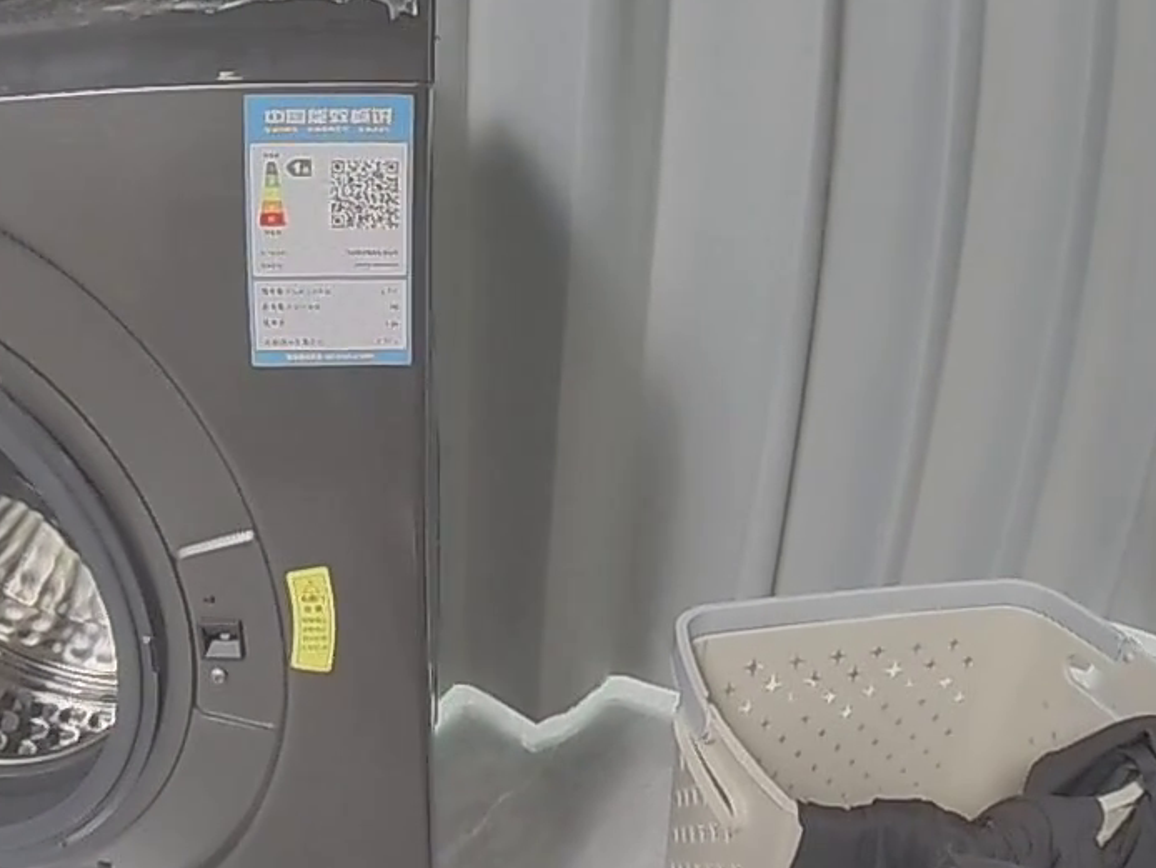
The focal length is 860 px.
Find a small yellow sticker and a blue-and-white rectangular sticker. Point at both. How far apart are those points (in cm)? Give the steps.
Small yellow sticker: pixel (313, 607), depth ≈ 39.1 cm
Blue-and-white rectangular sticker: pixel (325, 164), depth ≈ 33.0 cm
Offset in the image plane ≈ 18.8 cm
Depth offset = 39.1 - 33.0 = 6.1 cm
Distance = sqrt(offset in the image plane^2 + depth offset^2) = sqrt(18.8^2 + 6.1^2) = 19.8 cm
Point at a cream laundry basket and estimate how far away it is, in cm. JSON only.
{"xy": [891, 687], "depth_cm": 72.4}
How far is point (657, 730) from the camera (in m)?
1.07
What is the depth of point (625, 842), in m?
0.89
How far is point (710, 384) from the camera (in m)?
0.99
